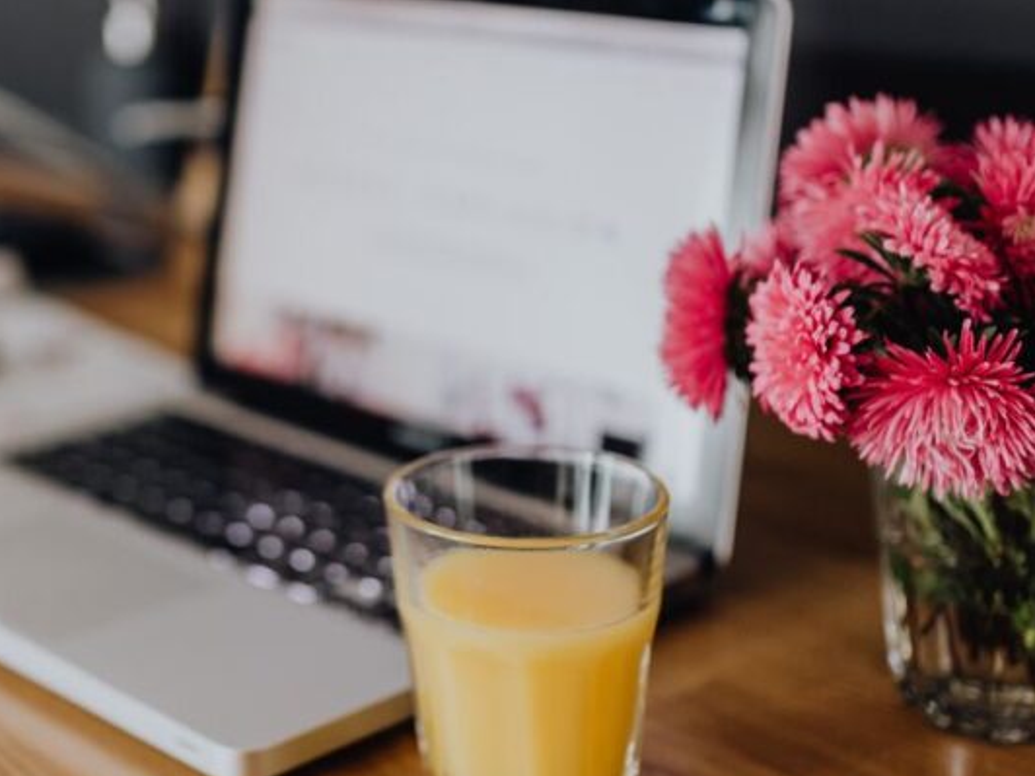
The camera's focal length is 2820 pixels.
**Question:** Give me the depth of the laptop.
[1] 108.7 cm
[2] 61.2 cm
[3] 342.4 cm
[4] 192.9 cm
**Answer:** [1]

**Question:** Is the laptop keyboard or the glass of orange juice located at column 532, row 629 the nearer one?
[1] the laptop keyboard
[2] the glass of orange juice
**Answer:** [2]

**Question:** What depth does the camera see the laptop screen at?
[1] 66.7 cm
[2] 27.2 cm
[3] 104.4 cm
[4] 42.6 cm
**Answer:** [3]

**Question:** How far into the scene is the glass vase, counting from the camera?
[1] 167.6 cm
[2] 327.7 cm
[3] 640.9 cm
[4] 85.7 cm
**Answer:** [4]

**Question:** Work out how far the glass of orange juice located at column 532, row 629 is from the laptop screen located at column 473, row 207.
[1] 13.3 cm
[2] 26.3 cm
**Answer:** [2]

**Question:** What depth would a depth sensor at the camera report for the surface at column 845, row 568?
[1] 140.2 cm
[2] 69.7 cm
[3] 198.8 cm
[4] 98.9 cm
**Answer:** [4]

